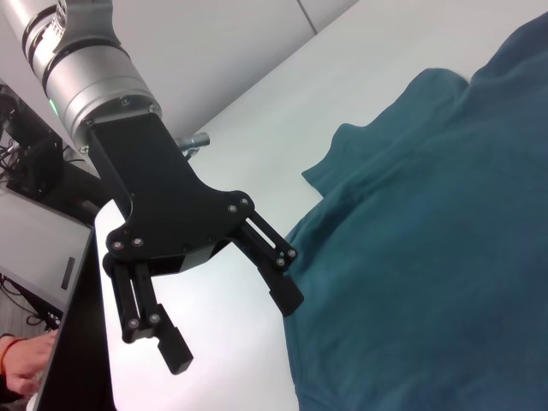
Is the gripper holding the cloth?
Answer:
No, it's empty
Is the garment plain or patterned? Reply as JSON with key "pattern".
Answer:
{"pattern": "plain"}
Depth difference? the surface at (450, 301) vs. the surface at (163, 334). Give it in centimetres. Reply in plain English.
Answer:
The gap is 12.7 cm.
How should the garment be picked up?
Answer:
Pinch an edge and lift gently
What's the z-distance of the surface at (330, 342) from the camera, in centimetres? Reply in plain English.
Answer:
Looks like 37.7 cm.
